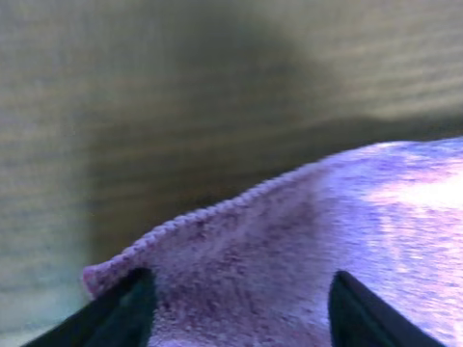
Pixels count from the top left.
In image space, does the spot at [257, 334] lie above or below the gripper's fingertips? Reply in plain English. In the image, the spot at [257, 334] is below the gripper's fingertips.
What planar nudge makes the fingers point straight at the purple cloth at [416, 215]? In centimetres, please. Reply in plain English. The offset is 6.3 centimetres to the right and 1.1 centimetres up.
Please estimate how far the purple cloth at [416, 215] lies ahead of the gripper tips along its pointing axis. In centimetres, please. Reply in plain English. About 2.2 centimetres.
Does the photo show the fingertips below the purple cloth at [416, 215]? Yes.
